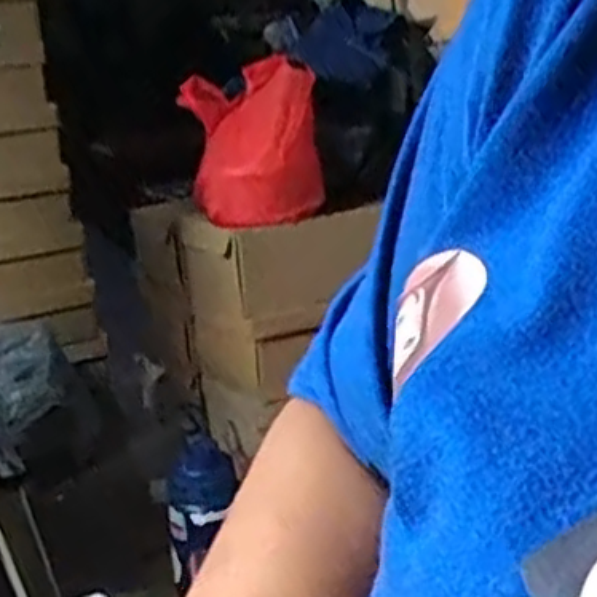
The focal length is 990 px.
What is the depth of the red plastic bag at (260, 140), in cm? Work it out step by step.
Edge pixels: (269, 55), (269, 226)
Real span ≈ 20.4 cm
Span in pixels = 226 − 55 = 171 px
Distance from the camera = focal length × real span / span in pixels = 990 × 20.4 / 171 = 118.1 cm
